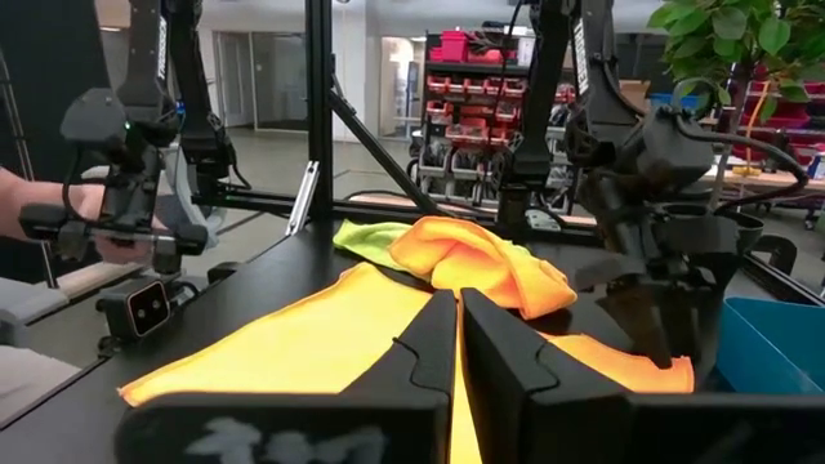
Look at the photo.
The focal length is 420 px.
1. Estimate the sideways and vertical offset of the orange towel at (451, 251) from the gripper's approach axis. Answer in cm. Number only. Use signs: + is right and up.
[3.6, -15.0]
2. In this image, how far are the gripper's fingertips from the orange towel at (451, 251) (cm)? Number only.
41.6
